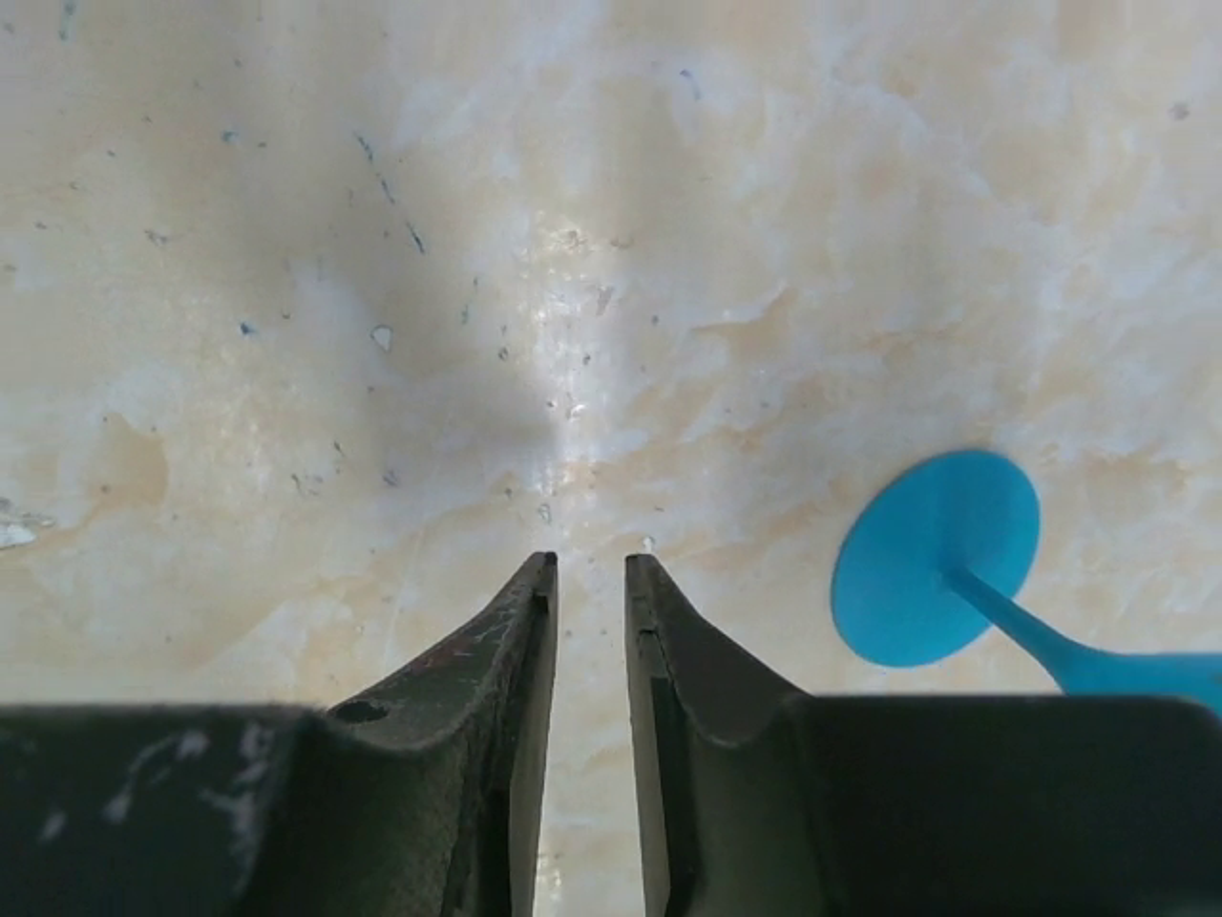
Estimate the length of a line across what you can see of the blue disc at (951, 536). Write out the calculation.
Actual span ~ 7.4 cm
Edge pixels: (856, 652), (1012, 464)
Span in pixels = sqrt((1012 - 856)**2 + (652 - 464)**2) = 244 px
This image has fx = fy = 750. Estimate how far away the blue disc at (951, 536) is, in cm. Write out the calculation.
Depth = focal length * actual span / span in pixels = 750 * 7.4 / 244 = 22.7 cm
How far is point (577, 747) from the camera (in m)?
0.214
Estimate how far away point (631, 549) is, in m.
0.194
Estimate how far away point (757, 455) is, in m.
0.195
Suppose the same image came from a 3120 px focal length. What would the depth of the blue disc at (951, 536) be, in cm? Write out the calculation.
Depth = focal length * actual span / span in pixels = 3120 * 7.4 / 244 = 94.6 cm
